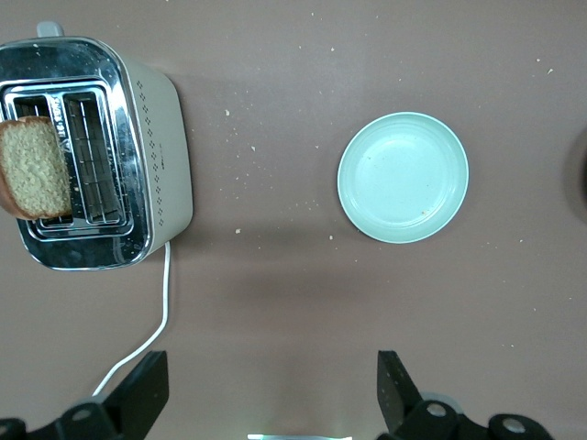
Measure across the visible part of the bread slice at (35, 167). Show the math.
True span ≈ 10.6 cm
Opposite edges: (35, 116), (35, 218)
Span in the image = 218 − 116 = 102 px
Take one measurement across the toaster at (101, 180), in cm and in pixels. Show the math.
True span ≈ 24.1 cm
Opposite edges: (77, 37), (116, 266)
Span in the image = √((116 − 77)² + (266 − 37)²) = 232 px
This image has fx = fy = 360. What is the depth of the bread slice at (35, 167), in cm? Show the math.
Depth = focal length × true span ÷ span in the image = 360 × 10.6 ÷ 102 = 37.4 cm
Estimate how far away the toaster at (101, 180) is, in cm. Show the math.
Depth = focal length × true span ÷ span in the image = 360 × 24.1 ÷ 232 = 37.4 cm
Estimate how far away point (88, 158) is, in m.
0.402
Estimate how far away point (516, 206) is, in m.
0.568
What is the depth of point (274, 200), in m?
0.568
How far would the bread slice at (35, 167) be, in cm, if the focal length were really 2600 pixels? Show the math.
Depth = focal length × true span ÷ span in the image = 2600 × 10.6 ÷ 102 = 270.2 cm
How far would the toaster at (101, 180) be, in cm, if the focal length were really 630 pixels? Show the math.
Depth = focal length × true span ÷ span in the image = 630 × 24.1 ÷ 232 = 65.4 cm
